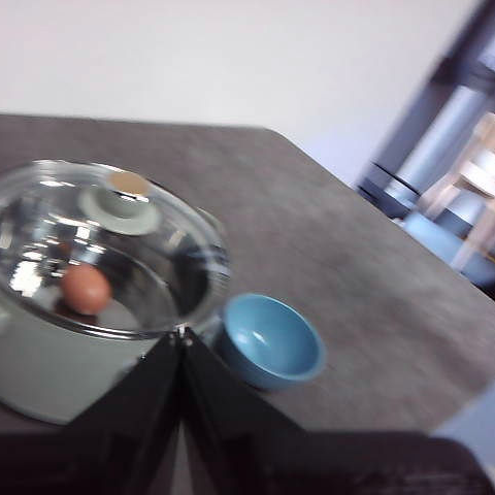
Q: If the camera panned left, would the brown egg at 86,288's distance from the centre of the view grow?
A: No.
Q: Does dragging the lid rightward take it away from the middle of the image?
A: No.
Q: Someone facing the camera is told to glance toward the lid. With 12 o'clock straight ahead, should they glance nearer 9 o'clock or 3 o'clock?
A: 3 o'clock.
